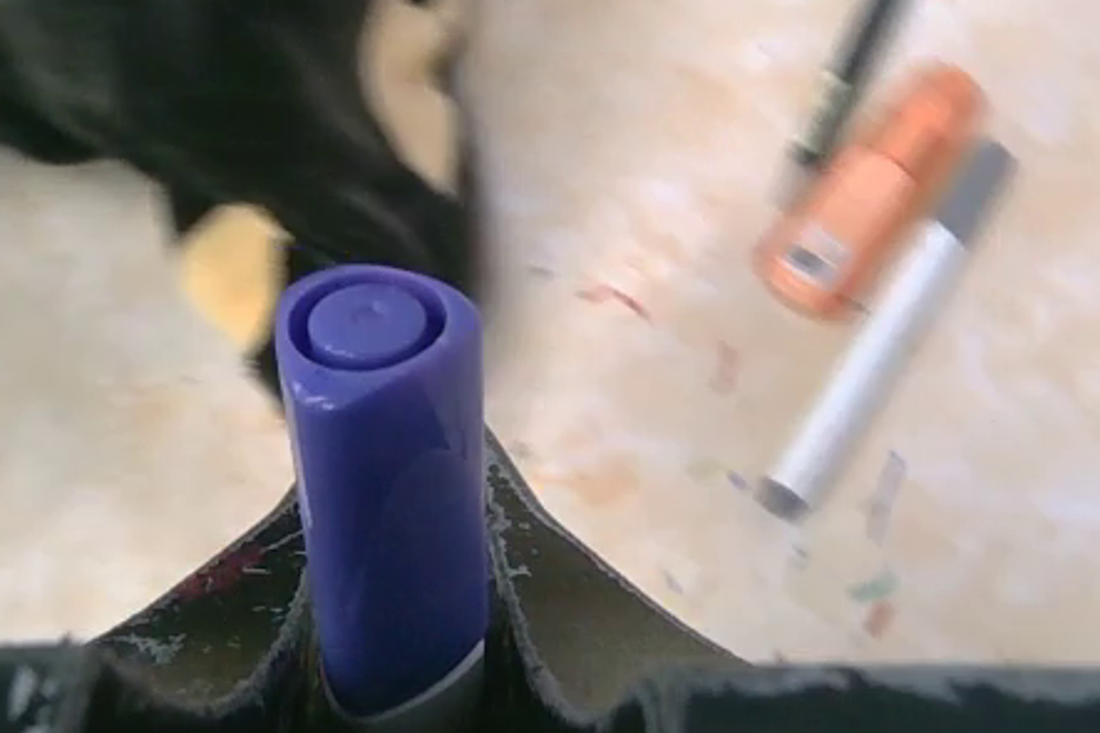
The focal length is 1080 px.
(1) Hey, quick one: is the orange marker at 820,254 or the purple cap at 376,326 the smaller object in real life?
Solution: purple cap
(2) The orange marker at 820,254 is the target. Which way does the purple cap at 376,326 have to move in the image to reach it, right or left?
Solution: right
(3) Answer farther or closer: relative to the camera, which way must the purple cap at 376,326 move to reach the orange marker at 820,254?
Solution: farther
